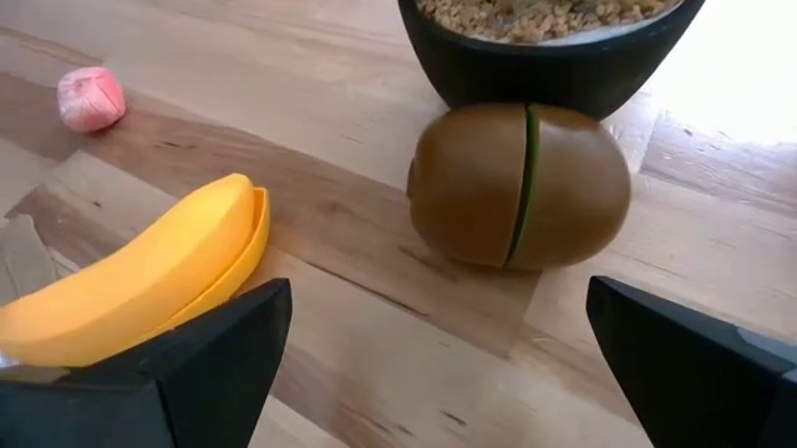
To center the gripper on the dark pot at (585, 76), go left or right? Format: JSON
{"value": "right"}

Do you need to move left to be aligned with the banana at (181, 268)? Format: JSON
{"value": true}

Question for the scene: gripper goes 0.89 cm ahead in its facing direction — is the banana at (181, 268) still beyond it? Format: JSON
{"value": true}

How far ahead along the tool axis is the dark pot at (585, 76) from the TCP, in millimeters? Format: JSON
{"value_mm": 29}

